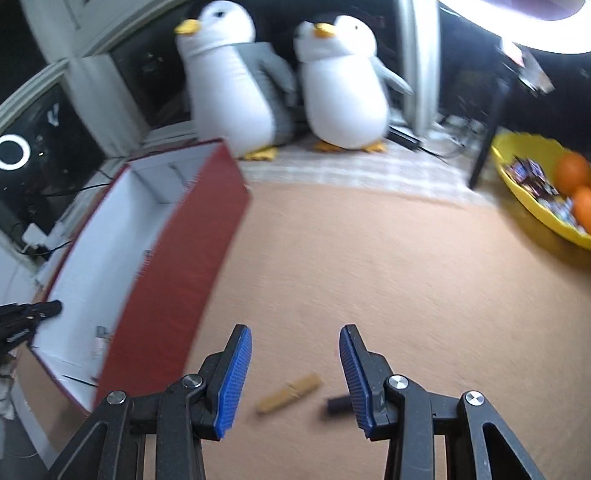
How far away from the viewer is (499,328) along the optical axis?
0.616 feet

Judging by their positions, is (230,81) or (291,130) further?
(291,130)

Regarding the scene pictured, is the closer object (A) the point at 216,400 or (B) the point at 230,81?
(A) the point at 216,400

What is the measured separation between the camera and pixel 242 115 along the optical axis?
0.360 metres

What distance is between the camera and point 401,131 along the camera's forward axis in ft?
1.267

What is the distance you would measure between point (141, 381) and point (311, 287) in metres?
0.187

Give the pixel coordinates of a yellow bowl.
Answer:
[558, 198]

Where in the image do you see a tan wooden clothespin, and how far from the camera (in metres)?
[288,392], 0.192 metres

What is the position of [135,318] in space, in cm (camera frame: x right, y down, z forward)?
(-12.8, 6.0, 17.4)

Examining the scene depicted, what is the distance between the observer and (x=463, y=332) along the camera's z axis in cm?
19.7

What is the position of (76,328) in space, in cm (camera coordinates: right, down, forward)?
(-30.6, 11.4, 25.4)

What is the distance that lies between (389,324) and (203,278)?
193mm

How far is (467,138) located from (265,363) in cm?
40.4

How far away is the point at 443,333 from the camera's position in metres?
0.203

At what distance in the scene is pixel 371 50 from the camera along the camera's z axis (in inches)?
10.67

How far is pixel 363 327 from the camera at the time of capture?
0.226 m

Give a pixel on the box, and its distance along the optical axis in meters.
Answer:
[173,267], 0.220 meters

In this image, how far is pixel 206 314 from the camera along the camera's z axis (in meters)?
0.267

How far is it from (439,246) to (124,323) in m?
0.309
